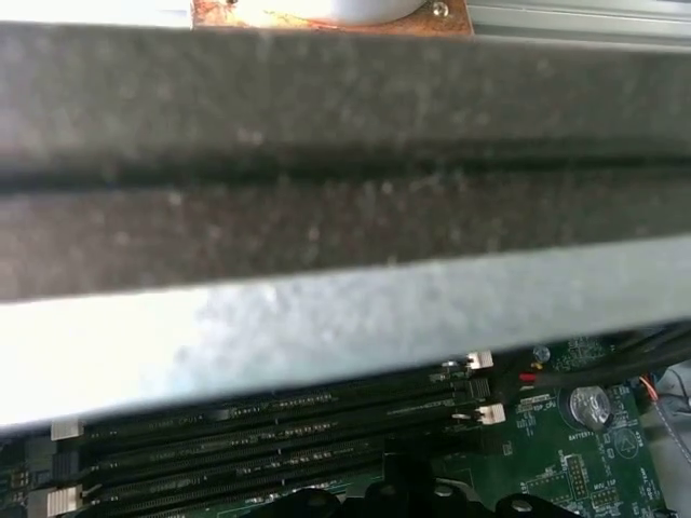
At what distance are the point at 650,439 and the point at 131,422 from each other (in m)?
0.234

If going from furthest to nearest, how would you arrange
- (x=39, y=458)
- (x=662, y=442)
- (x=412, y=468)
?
(x=662, y=442) > (x=39, y=458) > (x=412, y=468)

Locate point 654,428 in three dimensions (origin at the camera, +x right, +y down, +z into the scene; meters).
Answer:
(0.155, 0.082, 0.211)

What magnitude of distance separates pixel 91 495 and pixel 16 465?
30 millimetres

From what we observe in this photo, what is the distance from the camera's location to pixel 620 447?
187 mm

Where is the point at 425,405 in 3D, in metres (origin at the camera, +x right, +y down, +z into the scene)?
(0.032, 0.056, 0.169)

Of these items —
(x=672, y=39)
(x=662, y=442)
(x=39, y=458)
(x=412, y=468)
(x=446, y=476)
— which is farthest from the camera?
(x=672, y=39)

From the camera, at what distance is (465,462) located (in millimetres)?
169

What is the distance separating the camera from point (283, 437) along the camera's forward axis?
6.10 inches

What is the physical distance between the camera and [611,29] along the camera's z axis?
29.0cm

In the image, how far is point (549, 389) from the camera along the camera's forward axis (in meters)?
0.183

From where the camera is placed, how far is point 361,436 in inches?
6.34

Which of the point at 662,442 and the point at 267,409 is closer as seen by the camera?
the point at 267,409

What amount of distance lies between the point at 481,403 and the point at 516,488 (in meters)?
0.042

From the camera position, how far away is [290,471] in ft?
0.500

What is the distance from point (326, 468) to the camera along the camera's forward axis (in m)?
0.155

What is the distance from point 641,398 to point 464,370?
0.319 ft

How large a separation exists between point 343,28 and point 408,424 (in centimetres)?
20.4

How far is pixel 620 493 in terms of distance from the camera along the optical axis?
0.181 metres

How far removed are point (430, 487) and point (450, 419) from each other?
7.1 cm

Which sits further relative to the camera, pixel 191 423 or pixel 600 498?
pixel 600 498

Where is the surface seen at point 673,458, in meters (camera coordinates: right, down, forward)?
(0.160, 0.095, 0.207)

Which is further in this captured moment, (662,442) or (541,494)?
(662,442)
